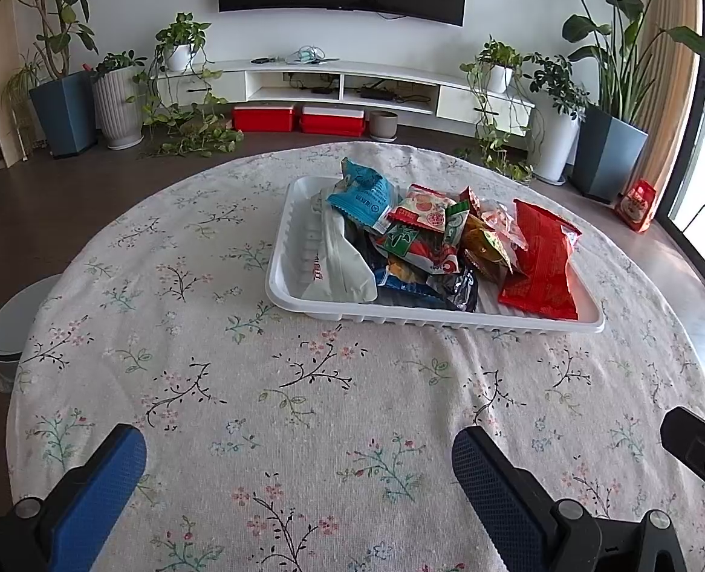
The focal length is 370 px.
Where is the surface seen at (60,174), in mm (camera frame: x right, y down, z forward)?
(-1704, -741, 1677)

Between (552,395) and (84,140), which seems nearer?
(552,395)

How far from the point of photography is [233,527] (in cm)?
15.6

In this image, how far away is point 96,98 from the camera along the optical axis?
161.4cm

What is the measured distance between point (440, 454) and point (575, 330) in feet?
0.510

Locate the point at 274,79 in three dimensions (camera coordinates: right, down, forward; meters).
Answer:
(-0.418, -1.258, 1.978)

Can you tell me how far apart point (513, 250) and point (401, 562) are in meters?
0.256

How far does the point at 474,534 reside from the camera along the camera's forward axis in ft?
0.539

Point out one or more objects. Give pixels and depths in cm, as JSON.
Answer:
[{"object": "white tray", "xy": [431, 320], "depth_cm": 25.3}, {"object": "round worktop", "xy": [310, 450], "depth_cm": 19.8}, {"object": "white pouch", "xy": [337, 263], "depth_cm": 27.1}]

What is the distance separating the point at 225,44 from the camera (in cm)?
181.2

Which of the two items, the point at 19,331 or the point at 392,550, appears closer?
the point at 392,550

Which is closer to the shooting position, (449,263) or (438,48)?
(449,263)

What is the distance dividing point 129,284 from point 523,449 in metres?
0.335

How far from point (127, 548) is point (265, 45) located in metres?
2.354

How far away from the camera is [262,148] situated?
1.828 metres

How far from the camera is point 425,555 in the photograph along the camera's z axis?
0.155m

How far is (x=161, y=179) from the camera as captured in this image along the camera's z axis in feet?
5.126

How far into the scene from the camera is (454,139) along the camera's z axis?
7.039ft
